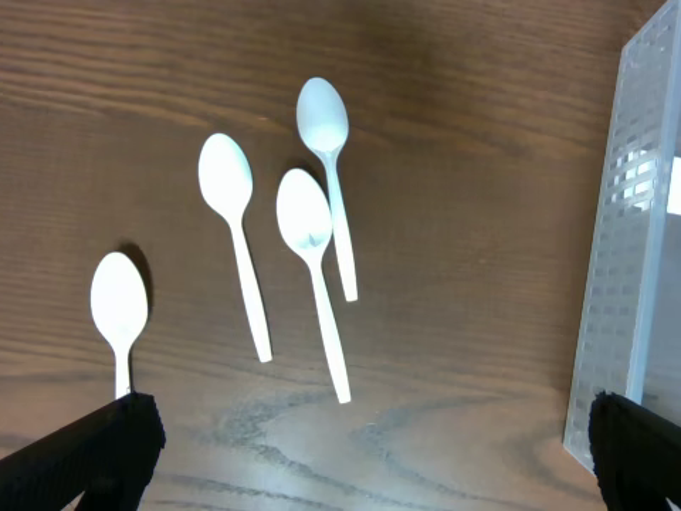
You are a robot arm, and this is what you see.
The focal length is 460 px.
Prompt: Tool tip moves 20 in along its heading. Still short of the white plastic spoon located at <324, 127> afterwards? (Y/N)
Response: N

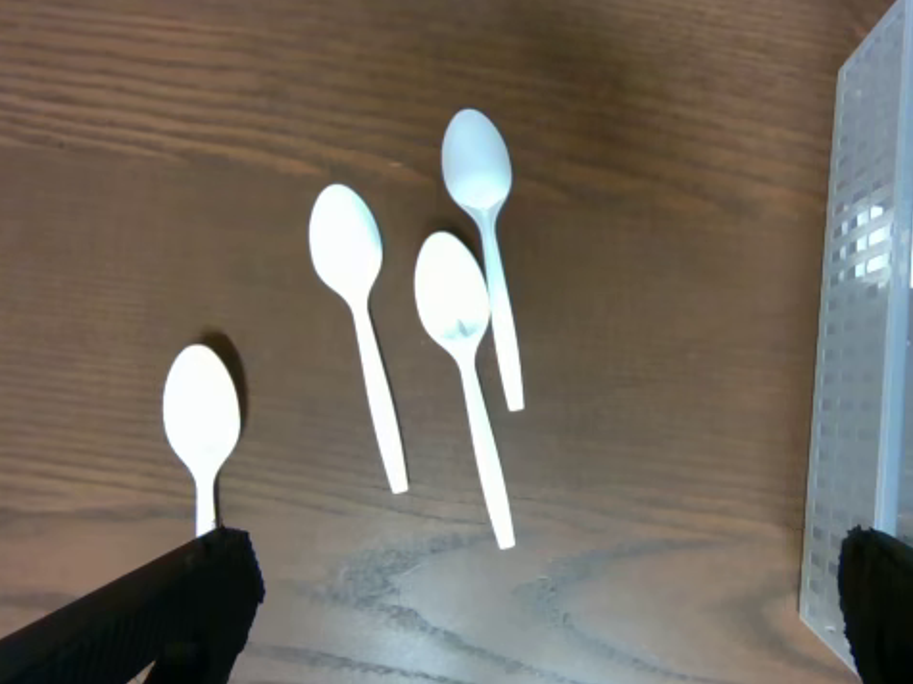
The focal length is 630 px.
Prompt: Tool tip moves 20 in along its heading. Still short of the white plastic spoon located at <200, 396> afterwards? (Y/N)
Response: N

